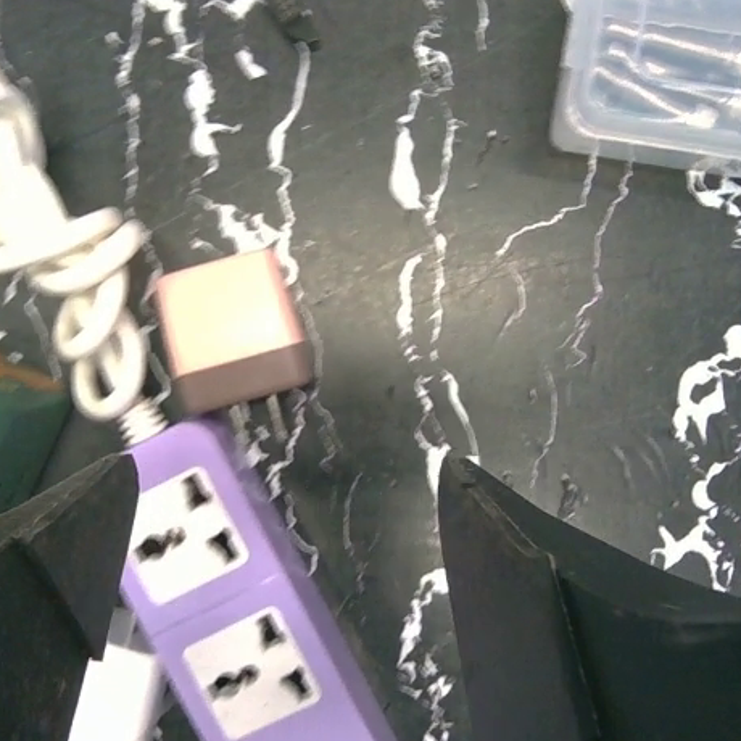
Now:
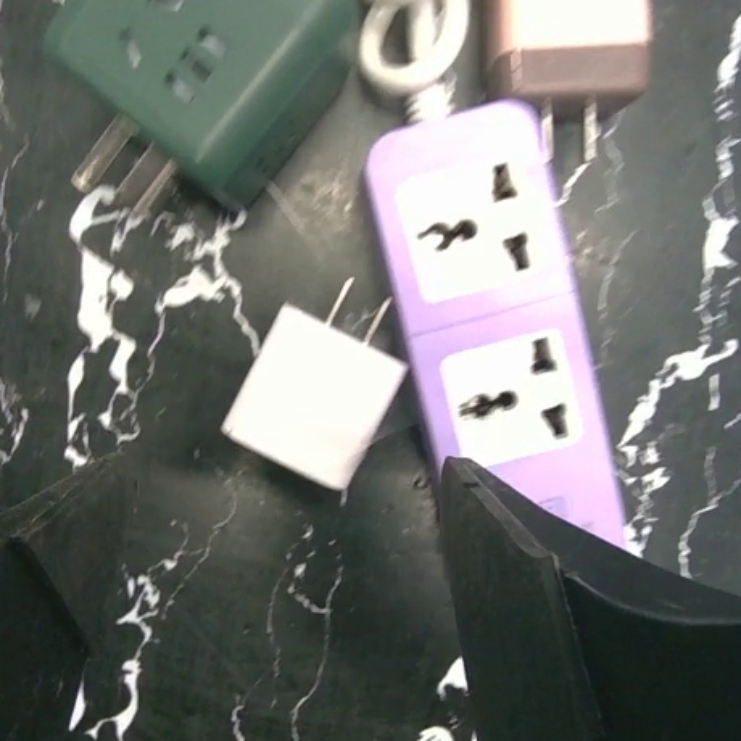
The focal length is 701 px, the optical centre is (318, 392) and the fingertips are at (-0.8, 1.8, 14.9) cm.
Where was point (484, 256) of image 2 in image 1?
[195, 557]
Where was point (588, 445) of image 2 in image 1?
[332, 703]
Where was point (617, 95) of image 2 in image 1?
[290, 386]
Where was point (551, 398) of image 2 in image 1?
[286, 666]
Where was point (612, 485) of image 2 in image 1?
[364, 733]
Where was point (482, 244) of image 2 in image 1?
[190, 546]
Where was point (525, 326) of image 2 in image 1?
[247, 609]
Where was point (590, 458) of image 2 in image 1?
[339, 714]
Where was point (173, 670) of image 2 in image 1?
out of view
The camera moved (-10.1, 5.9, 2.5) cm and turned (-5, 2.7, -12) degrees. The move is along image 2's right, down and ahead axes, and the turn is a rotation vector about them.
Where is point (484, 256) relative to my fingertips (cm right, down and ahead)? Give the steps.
In image 1: (195, 557)
Lens distortion: small
Corrected for the turn = (195, 557) rotated by (5, -2.7, 12) degrees = (138, 463)
Shift in x = 138 - 484 = -346 px
Pixels from centre = 138 - 318 = -180 px
Depth = (focal length * move right - pixels from centre * move ahead) / shift = (701 * (-10.1) - (-180) * 2.5) / (-346) = (-7080.1 - (-450)) / (-346) = -6630.1 / (-346) = 19.2 cm
Right of the camera = (x - centre x) * depth / focal length = (484 - 318) * 19.2 / 701 = 4.5 cm
Down from the camera = (y - centre y) * depth / focal length = (256 - 392) * 19.2 / 701 = -3.7 cm
From the fingertips = (right, down, depth) - fingertips = (4.5, -3.7, 19.2) - (-0.8, 1.8, 14.9) = (5.3, -5.5, 4.3) cm
Between the fingers? no
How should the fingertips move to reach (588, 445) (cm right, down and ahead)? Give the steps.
In image 1: (332, 703)
Lens distortion: small
Corrected for the turn = (332, 703) rotated by (5, -2.7, 12) degrees = (243, 626)
Shift in x = 243 - 588 = -345 px
Pixels from centre = 243 - 318 = -75 px
Depth = (focal length * move right - pixels from centre * move ahead) / shift = (701 * (-10.1) - (-75) * 2.5) / (-345) = (-7080.1 - (-187.5)) / (-345) = -6892.6 / (-345) = 20.0 cm
Right of the camera = (x - centre x) * depth / focal length = (588 - 318) * 20.0 / 701 = 7.7 cm
Down from the camera = (y - centre y) * depth / focal length = (445 - 392) * 20.0 / 701 = 1.5 cm
From the fingertips = (right, down, depth) - fingertips = (7.7, 1.5, 20.0) - (-0.8, 1.8, 14.9) = (8.5, -0.3, 5.1) cm
Between the fingers? no
